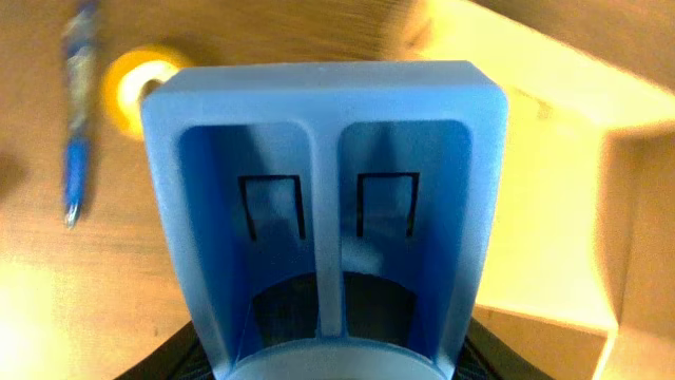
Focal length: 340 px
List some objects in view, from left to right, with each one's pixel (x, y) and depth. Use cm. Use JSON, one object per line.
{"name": "blue pen", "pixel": [79, 34], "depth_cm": 21.6}
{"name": "yellow tape roll", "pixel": [126, 82], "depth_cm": 21.1}
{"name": "yellow box", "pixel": [578, 281], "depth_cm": 21.4}

